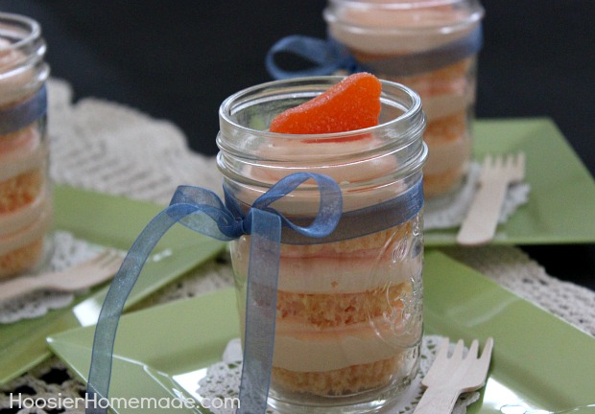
The physical length of the blue organza ribbon at (345, 61) comes to roughly 98 mm.
To fit around the layered dessert in jar at (347, 266), the fingers should spread 64 mm.
The estimate for the length of the layered dessert in jar at (347, 266) is 112 mm.
The distance between the lens and the ribbon bow at (259, 264) is 426 mm.
In this photo, of the orange candy slice and the blue organza ribbon at (345, 61), the one closer to the camera is the orange candy slice.
